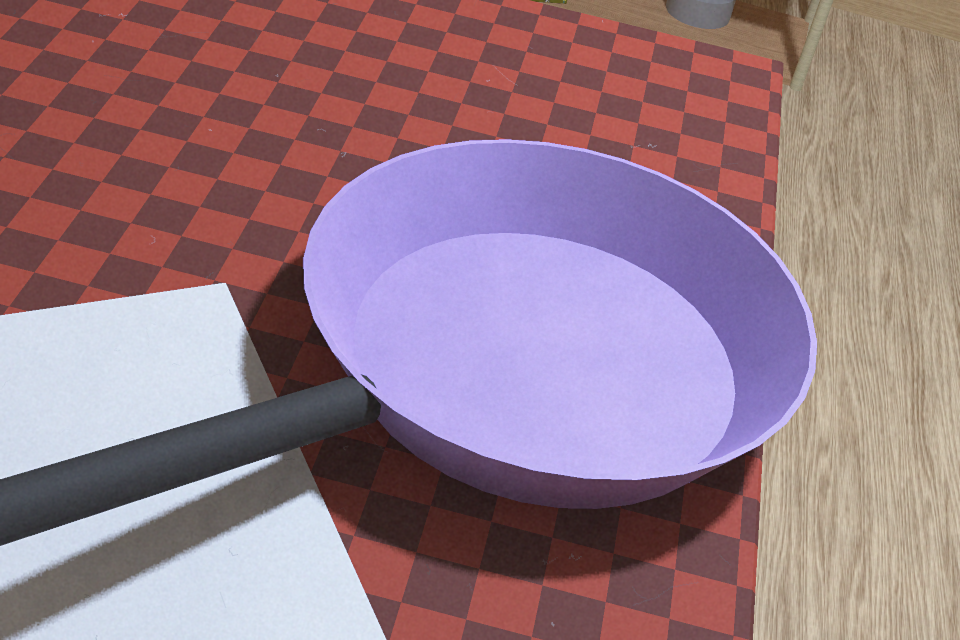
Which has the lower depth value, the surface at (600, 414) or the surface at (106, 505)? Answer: surface at (106, 505)
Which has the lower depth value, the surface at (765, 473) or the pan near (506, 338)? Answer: pan near (506, 338)
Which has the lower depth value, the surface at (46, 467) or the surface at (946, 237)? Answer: surface at (46, 467)
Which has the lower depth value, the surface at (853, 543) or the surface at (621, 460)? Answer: surface at (621, 460)
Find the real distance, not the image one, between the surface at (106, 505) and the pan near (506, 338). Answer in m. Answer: 0.240
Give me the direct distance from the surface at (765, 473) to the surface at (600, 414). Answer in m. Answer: 1.009
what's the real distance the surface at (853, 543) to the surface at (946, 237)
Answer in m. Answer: 0.676
